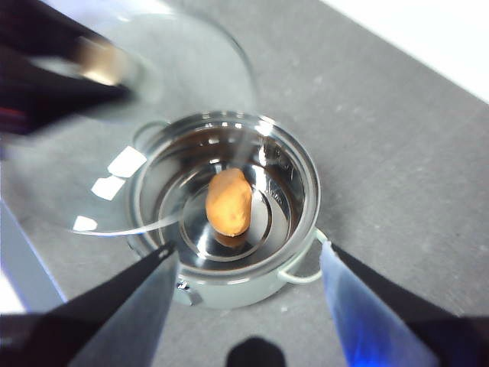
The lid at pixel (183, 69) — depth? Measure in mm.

Approximately 708 mm.

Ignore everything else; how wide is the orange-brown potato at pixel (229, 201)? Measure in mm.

Approximately 59 mm.

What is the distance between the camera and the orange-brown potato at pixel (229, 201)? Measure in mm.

Approximately 440 mm.

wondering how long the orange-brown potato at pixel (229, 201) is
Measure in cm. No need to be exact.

Approximately 9 cm.

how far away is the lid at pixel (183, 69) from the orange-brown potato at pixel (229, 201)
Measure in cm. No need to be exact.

Approximately 39 cm.

